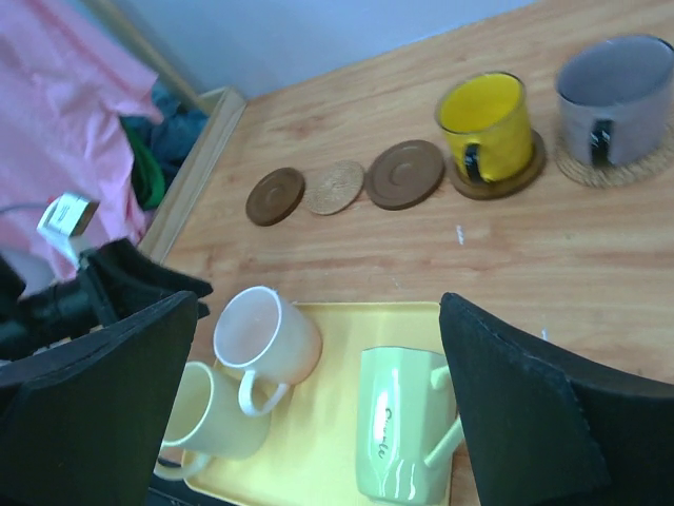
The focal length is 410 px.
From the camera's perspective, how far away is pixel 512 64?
0.562m

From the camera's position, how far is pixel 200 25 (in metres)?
0.779

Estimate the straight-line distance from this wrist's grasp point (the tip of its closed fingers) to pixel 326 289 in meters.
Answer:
0.366

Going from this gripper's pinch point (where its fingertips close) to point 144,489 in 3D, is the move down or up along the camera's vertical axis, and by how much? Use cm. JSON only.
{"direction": "down", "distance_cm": 4.6}

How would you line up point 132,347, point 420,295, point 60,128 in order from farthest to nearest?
point 60,128 → point 420,295 → point 132,347

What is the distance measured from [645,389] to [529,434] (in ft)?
0.086

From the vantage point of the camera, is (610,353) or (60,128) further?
(60,128)

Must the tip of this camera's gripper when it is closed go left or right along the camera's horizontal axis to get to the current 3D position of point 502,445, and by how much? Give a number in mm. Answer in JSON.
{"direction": "right", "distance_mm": 46}

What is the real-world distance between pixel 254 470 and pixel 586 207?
43.5 centimetres

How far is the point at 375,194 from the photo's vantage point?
546 millimetres

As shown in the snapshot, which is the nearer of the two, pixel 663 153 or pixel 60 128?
pixel 663 153

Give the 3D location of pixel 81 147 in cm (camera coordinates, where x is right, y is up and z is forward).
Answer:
(-40.8, 16.7, 65.5)

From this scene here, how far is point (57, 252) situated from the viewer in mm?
731

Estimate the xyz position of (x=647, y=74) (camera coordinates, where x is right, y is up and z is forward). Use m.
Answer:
(0.282, 0.159, 0.366)

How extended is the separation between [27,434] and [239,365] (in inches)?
13.44

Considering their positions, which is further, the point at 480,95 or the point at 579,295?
the point at 480,95

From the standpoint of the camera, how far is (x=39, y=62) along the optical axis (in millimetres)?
569

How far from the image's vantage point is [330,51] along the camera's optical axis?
2.496ft

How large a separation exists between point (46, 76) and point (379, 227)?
0.521 meters

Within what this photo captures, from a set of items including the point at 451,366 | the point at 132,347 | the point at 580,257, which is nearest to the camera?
the point at 132,347

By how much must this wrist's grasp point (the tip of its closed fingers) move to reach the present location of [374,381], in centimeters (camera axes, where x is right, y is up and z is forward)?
(3.9, -8.6, 18.2)

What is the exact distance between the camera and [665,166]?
38.7 cm

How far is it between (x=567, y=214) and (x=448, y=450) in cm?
26.5

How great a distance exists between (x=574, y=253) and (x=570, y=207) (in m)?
0.055

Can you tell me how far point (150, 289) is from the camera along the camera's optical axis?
1.281ft

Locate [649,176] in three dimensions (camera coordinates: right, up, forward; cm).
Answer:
(30.4, 7.1, 39.0)

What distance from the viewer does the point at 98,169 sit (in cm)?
67.5
